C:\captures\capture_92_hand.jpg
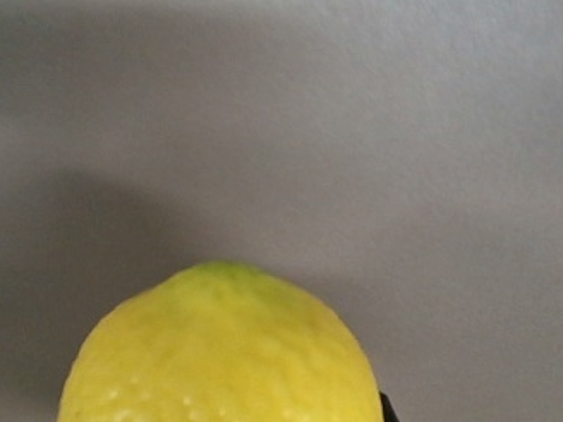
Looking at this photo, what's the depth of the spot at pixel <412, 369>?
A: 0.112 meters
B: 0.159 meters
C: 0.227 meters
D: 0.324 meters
C

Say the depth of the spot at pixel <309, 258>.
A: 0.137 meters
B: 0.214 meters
B

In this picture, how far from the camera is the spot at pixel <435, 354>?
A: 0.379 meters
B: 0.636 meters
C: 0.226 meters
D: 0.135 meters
C

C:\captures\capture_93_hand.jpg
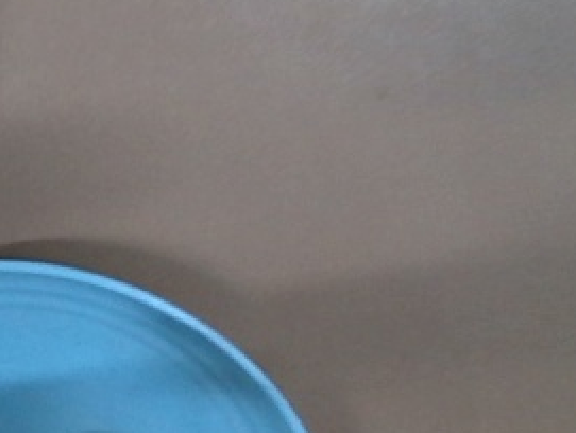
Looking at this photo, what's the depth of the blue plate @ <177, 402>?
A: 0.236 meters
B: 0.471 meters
A

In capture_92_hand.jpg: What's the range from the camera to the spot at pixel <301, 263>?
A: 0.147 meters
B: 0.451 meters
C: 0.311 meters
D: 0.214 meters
D

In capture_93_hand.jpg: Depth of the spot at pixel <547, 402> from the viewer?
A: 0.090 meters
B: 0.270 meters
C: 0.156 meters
B

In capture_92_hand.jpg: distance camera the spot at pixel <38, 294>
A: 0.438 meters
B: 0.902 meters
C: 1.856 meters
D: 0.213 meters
D

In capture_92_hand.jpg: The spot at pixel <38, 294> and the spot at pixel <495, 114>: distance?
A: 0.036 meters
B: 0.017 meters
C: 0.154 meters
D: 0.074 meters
C

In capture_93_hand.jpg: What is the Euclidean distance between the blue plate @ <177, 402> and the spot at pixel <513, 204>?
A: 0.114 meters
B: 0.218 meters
A

